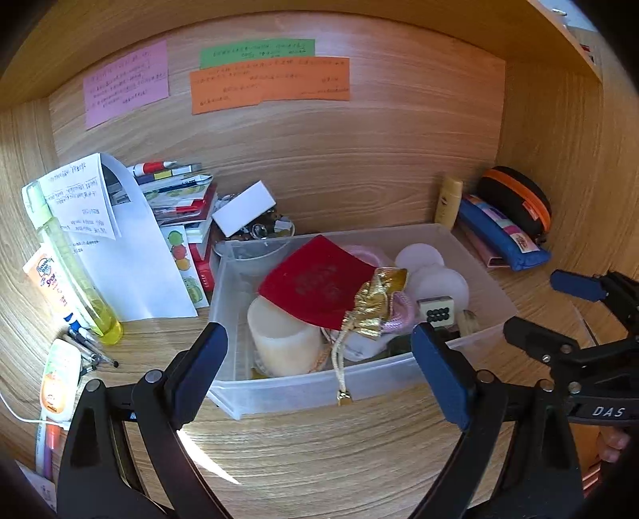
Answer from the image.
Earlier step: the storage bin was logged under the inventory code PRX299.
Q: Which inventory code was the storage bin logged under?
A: The storage bin was logged under the code PRX299.
Q: Are the camera and the spot at pixel (272,230) more than 20 inches apart? Return JSON.
A: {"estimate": false}
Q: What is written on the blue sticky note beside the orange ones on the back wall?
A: No blue note there; they're green and pink-purple
Q: Say whether the point at (221,163) is located less than 6 inches from the camera that shot this. Return JSON.
A: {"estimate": false}
Q: How far back from the point at (403,463) is the point at (522,224) along the optical axis? [inches] Return JSON.
A: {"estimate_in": 5.9}
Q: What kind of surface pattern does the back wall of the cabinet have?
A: Wood grain
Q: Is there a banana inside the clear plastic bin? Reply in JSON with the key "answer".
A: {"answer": "no"}
